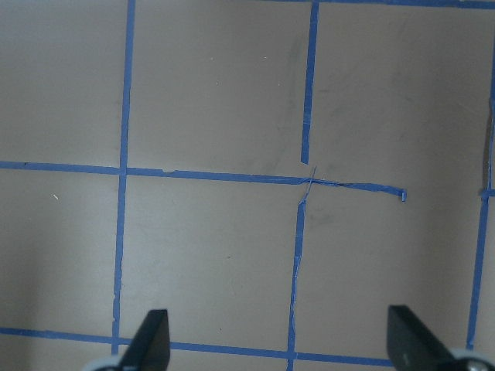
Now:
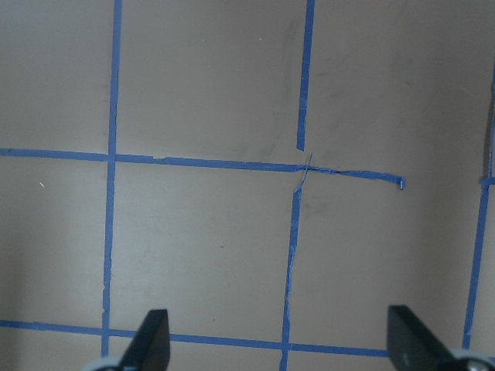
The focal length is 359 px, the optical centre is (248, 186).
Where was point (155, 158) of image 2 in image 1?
[164, 171]
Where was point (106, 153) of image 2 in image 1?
[117, 166]
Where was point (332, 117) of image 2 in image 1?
[335, 131]
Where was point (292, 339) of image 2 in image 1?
[298, 348]
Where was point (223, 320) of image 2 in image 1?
[230, 329]
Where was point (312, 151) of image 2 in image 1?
[316, 165]
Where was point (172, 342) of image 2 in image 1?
[181, 351]
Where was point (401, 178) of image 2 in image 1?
[402, 191]
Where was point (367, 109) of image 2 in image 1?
[369, 124]
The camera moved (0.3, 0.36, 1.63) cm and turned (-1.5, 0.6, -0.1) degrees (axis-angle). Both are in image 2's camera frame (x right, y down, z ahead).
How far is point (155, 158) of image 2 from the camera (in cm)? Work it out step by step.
Same point in image 1: (164, 171)
Lens distortion: small
Corrected for the turn = (164, 171) rotated by (1.5, -0.6, 0.1) degrees = (160, 161)
Disparity in x = 160 − 155 = 5 px, too small to triangulate
Estimated depth ≈ 46.8 cm
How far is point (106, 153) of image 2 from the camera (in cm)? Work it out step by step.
Same point in image 1: (117, 166)
Lens distortion: small
Corrected for the turn = (117, 166) rotated by (1.5, -0.6, 0.1) degrees = (113, 156)
Disparity in x = 113 − 106 = 7 px, too small to triangulate
Estimated depth ≈ 47.0 cm
